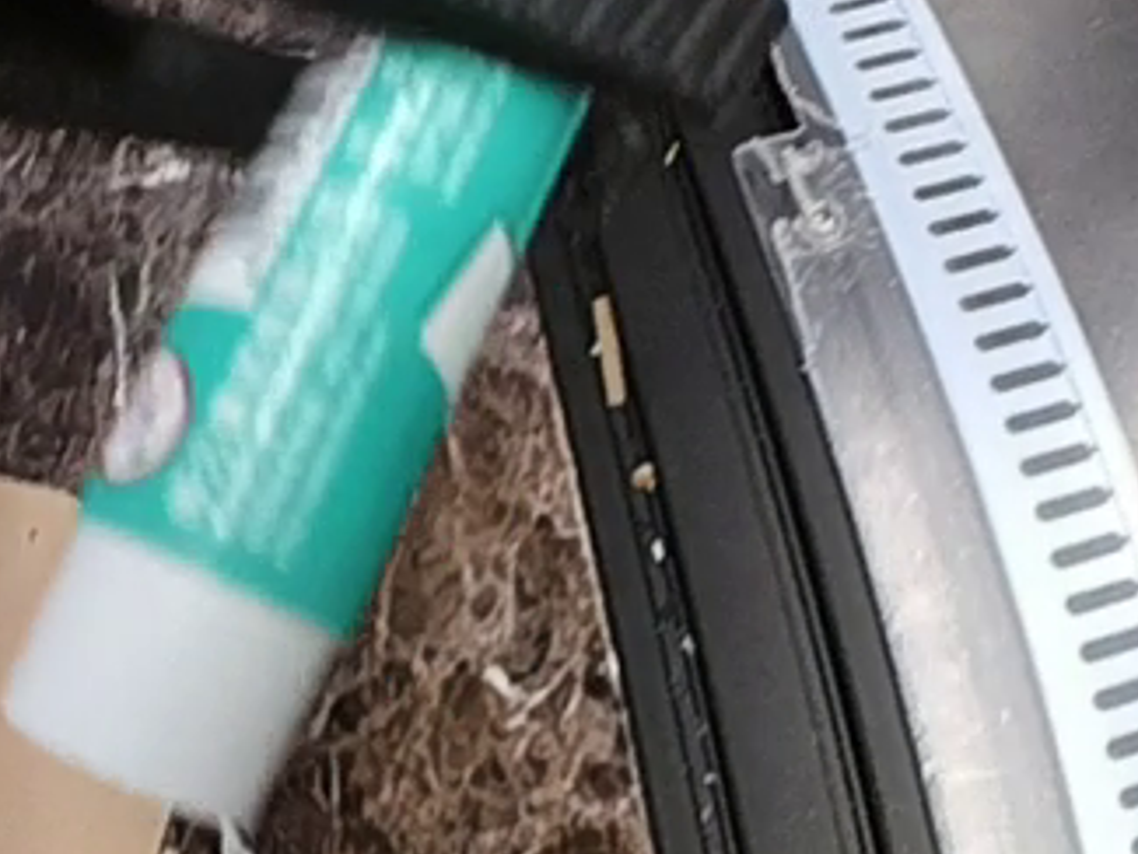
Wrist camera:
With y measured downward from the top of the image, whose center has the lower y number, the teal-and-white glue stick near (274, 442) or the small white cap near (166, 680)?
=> the teal-and-white glue stick
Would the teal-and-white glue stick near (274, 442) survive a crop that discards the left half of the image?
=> no
